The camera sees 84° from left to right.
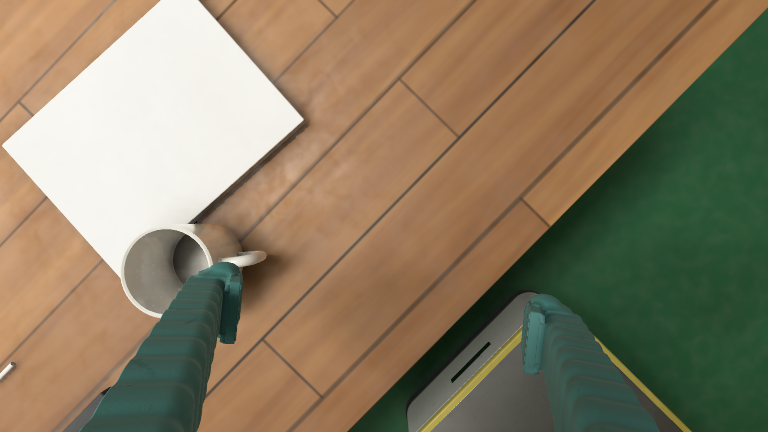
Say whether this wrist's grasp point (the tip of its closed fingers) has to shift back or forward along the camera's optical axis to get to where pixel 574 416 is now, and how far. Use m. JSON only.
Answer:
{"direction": "back", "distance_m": 0.162}

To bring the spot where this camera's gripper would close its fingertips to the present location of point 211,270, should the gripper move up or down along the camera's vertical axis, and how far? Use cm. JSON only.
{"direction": "up", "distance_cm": 3.2}

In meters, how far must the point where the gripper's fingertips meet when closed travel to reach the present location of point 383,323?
0.214

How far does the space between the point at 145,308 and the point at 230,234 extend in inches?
4.65

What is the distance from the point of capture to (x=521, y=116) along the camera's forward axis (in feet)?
1.625

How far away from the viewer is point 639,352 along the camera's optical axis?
1270 mm

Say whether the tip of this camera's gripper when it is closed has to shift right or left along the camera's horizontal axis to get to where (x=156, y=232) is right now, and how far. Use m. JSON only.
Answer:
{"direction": "left", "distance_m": 0.224}

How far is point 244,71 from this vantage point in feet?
1.581

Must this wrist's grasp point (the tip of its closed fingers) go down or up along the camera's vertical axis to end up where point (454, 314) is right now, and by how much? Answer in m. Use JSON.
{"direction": "down", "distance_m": 0.050}

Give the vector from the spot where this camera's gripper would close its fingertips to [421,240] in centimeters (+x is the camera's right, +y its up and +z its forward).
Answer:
(4.5, 3.8, 20.3)

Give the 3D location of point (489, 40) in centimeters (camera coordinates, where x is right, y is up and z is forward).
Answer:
(12.3, 20.4, 49.4)

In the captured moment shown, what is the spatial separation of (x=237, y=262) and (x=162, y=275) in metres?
0.115

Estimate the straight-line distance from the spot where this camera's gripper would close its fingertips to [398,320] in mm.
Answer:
214

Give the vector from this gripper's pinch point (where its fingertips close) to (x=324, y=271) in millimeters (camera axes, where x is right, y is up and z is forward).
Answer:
(-69, 1, 205)

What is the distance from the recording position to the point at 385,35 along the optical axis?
495 millimetres

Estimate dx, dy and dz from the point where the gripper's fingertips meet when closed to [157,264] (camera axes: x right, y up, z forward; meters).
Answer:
(-0.246, 0.014, 0.168)

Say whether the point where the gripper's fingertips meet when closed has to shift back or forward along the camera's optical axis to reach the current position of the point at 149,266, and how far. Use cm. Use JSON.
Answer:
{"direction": "forward", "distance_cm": 15.3}

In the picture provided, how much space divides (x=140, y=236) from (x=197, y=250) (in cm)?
9.3

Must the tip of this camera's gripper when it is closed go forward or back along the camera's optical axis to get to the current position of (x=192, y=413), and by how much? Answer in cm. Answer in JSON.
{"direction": "back", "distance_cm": 18.3}

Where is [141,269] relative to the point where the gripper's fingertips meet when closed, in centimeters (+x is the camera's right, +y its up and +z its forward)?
(-24.7, 1.2, 13.9)
